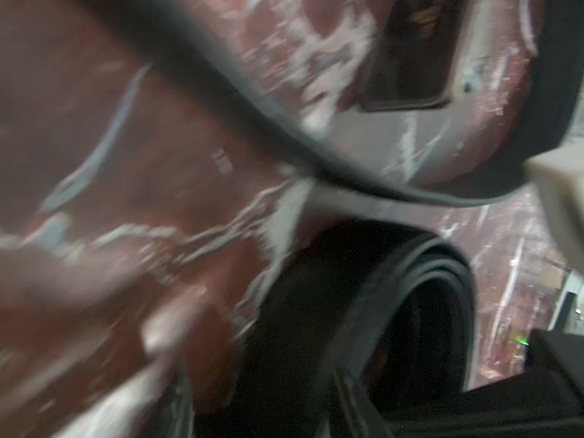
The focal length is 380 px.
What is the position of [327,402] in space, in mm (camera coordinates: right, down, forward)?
(9, 46, 111)

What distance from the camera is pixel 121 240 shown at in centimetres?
9.2

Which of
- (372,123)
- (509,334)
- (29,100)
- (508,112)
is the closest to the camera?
(29,100)

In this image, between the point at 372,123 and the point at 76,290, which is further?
the point at 372,123

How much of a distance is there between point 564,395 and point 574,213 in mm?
64

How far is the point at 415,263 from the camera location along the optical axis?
13.8 centimetres

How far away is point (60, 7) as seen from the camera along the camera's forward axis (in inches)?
2.79

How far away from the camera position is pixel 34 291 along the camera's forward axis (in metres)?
0.080

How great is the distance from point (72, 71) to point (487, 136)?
0.256 metres

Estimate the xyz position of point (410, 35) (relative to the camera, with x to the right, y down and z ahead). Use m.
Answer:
(0.045, -0.067, 0.144)

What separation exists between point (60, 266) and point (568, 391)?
0.150 metres

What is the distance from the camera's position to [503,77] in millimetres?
263

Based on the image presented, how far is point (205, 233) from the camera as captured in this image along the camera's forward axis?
0.110 m

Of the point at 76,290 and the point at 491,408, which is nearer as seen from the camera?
the point at 76,290

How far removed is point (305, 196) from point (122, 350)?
74 mm

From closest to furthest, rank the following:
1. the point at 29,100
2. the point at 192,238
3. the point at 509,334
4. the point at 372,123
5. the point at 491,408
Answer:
the point at 29,100 < the point at 192,238 < the point at 491,408 < the point at 372,123 < the point at 509,334

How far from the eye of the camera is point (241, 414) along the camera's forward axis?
0.126 m

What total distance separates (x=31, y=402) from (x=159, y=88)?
0.244ft

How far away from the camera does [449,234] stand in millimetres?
239

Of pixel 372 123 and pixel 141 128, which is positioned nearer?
pixel 141 128

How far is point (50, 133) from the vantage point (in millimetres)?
75

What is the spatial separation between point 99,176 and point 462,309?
0.151 meters

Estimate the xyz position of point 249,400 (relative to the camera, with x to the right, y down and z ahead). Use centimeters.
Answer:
(-1.4, 5.3, 12.6)
